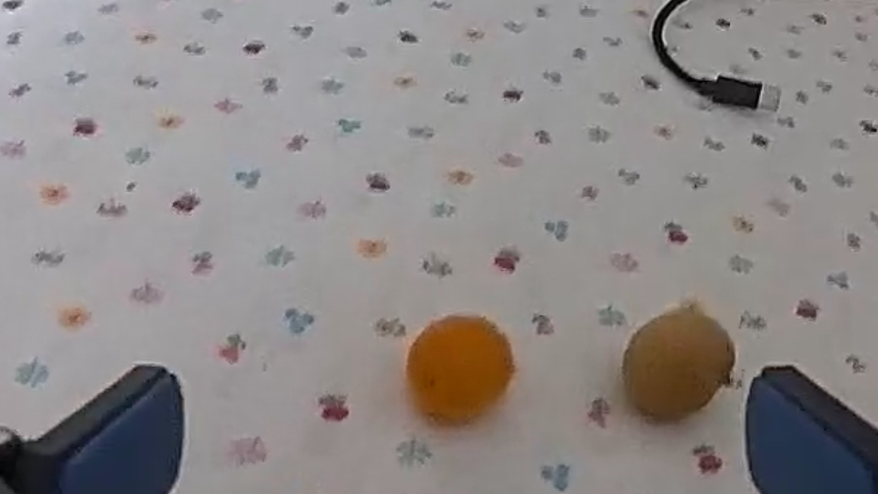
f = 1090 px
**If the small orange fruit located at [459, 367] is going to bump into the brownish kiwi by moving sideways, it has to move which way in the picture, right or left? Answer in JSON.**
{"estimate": "right"}

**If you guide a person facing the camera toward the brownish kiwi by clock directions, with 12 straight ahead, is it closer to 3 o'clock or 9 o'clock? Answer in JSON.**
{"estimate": "9 o'clock"}

